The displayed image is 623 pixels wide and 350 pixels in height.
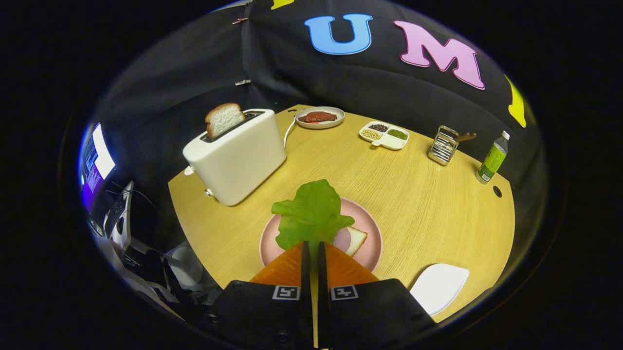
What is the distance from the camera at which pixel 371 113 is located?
62.5cm

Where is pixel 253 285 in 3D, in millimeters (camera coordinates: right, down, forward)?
(-35, 66, 65)

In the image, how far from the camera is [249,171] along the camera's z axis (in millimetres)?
319

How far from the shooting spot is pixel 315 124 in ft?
1.726

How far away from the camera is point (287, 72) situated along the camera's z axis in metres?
0.660

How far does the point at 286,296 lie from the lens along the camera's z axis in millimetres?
58

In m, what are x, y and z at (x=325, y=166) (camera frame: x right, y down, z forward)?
(0.023, -0.043, 0.404)

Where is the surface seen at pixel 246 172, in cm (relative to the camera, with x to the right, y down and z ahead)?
(-14.7, -2.1, 31.1)

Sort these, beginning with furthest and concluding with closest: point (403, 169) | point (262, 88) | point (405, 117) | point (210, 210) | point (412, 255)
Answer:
point (262, 88) > point (405, 117) > point (403, 169) > point (210, 210) > point (412, 255)

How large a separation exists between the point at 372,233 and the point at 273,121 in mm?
318

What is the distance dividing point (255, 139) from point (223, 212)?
0.666 ft

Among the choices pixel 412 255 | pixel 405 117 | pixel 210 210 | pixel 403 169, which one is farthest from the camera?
pixel 405 117

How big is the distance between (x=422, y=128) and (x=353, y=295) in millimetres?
706

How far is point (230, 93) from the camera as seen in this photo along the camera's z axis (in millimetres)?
704

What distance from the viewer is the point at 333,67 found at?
52.8 centimetres

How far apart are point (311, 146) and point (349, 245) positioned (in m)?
0.347

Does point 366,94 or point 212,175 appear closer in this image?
point 212,175

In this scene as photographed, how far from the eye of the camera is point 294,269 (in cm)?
9.6

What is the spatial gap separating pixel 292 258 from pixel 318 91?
820 mm

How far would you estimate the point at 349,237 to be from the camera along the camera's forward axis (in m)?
0.229

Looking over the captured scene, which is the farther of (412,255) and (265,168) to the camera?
(265,168)

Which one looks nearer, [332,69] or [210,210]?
[210,210]

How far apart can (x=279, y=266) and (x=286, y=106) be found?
99.2cm
